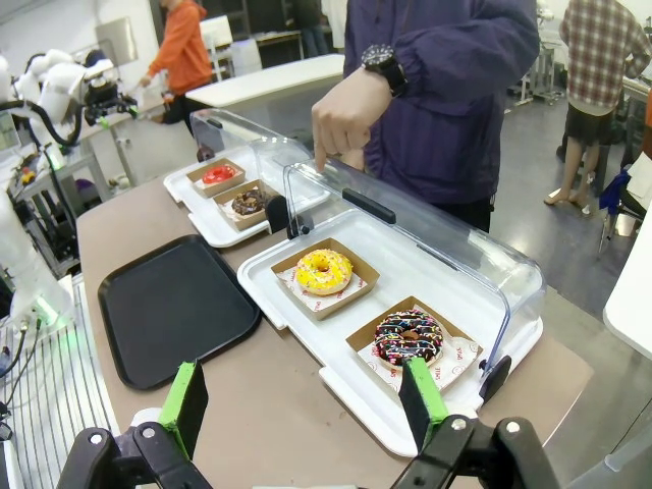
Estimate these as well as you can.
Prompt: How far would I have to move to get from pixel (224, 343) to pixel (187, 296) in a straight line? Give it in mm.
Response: 154 mm

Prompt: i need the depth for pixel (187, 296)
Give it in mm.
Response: 640 mm

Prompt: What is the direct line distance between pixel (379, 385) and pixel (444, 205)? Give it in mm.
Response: 490 mm

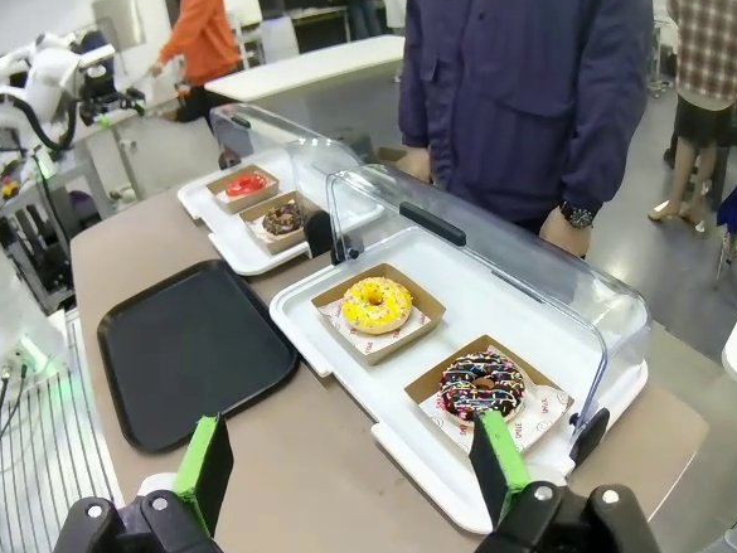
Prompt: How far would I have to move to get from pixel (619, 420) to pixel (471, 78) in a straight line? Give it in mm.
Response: 591 mm

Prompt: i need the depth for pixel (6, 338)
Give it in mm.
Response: 741 mm

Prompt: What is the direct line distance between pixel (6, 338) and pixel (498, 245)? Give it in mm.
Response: 957 mm

